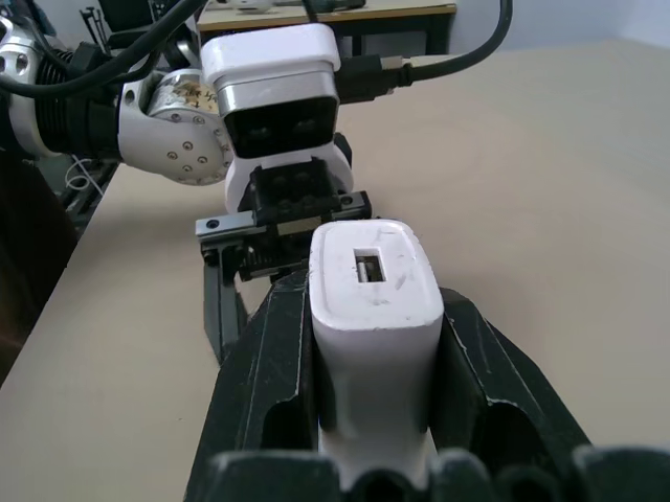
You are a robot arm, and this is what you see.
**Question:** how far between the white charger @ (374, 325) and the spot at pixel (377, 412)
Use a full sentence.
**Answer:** The white charger @ (374, 325) and the spot at pixel (377, 412) sit about 0.020 m from each other.

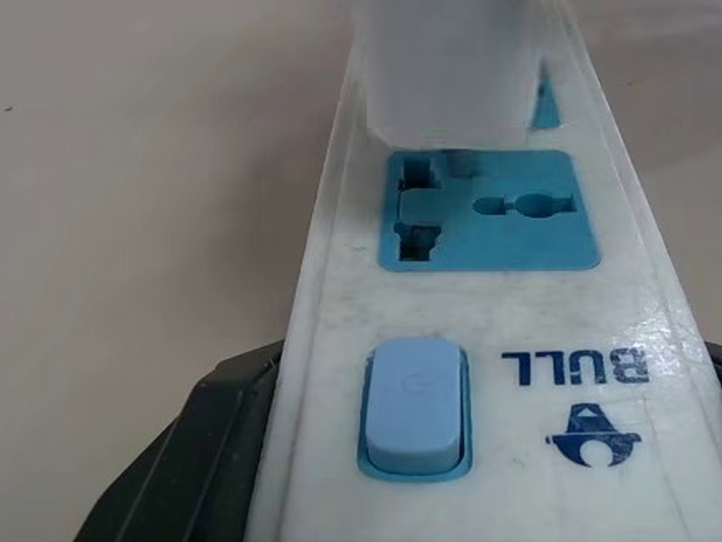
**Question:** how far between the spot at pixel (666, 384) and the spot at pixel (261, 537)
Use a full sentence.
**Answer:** The spot at pixel (666, 384) and the spot at pixel (261, 537) sit about 0.050 m from each other.

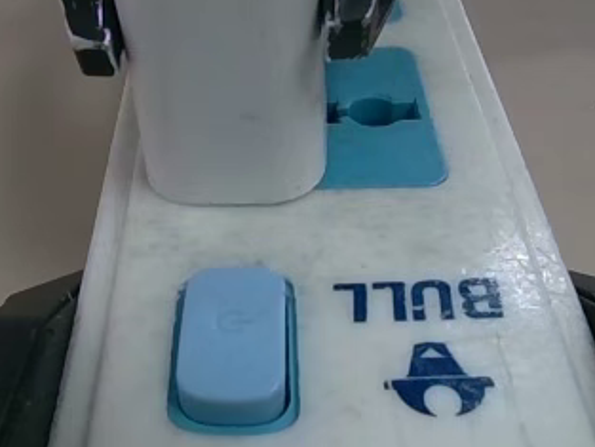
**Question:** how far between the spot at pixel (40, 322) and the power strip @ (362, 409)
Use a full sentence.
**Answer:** The spot at pixel (40, 322) and the power strip @ (362, 409) sit about 0.035 m from each other.

